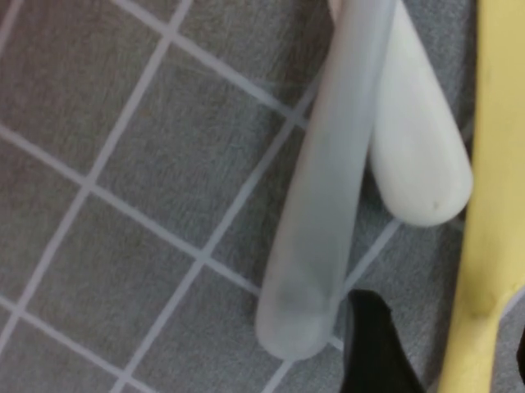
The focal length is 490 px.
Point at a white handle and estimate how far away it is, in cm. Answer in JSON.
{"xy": [418, 164], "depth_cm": 13.8}
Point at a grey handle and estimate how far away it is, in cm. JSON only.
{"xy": [328, 205], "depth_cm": 14.2}
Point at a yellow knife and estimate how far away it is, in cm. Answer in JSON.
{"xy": [488, 205], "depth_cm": 14.7}
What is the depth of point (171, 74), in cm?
15.1
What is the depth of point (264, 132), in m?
0.152
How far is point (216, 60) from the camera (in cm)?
14.9
